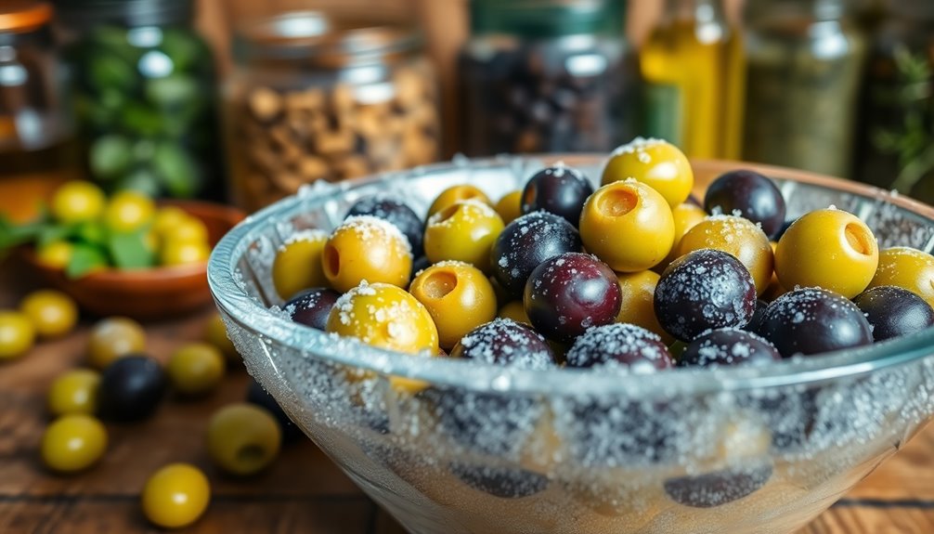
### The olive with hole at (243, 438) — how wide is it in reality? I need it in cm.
2.1 cm

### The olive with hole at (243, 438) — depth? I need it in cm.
40.9 cm

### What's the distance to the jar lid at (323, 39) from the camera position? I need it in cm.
58.4 cm

